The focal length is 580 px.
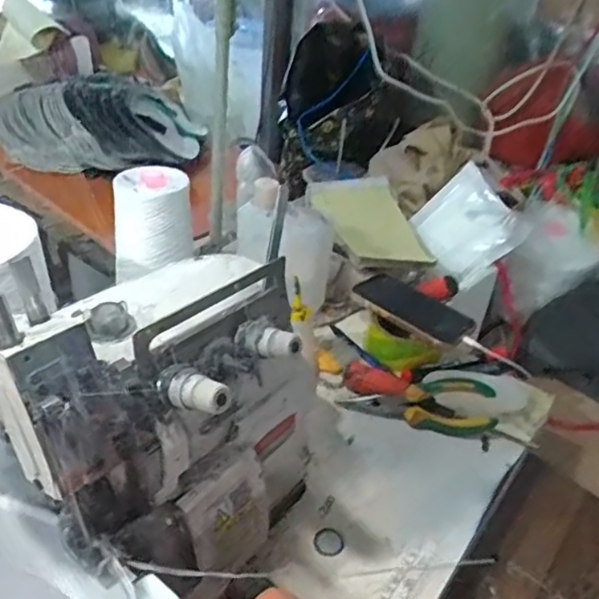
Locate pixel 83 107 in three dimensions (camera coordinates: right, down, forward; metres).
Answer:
(-0.444, -0.394, 1.185)

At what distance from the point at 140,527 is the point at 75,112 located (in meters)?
1.039

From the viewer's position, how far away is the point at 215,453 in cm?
39.8

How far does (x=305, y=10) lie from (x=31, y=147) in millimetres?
650

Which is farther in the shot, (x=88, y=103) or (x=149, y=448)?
(x=88, y=103)

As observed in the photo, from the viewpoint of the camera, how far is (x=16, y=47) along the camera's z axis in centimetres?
156.0

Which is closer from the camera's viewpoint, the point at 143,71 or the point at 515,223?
the point at 515,223

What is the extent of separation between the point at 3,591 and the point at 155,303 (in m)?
0.182

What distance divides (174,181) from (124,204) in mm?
60

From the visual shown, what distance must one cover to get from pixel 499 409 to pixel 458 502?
0.123m

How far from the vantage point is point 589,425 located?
78.2 cm

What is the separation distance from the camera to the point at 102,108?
118.9 cm

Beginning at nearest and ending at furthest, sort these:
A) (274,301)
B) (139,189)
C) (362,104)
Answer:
(274,301)
(139,189)
(362,104)

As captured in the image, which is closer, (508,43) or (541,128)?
(541,128)

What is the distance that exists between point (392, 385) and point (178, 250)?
281mm

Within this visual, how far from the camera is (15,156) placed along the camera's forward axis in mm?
1252

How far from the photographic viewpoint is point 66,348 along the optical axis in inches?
11.87

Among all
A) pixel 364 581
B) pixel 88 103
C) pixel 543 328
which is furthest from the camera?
pixel 88 103

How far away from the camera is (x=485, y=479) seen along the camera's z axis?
56.1 centimetres

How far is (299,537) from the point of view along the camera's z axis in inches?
18.93

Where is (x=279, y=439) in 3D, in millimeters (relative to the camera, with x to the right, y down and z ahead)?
(-17, 113, 466)

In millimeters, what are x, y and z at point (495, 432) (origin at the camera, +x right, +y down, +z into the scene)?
(202, 138, 596)

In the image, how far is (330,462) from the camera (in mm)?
545
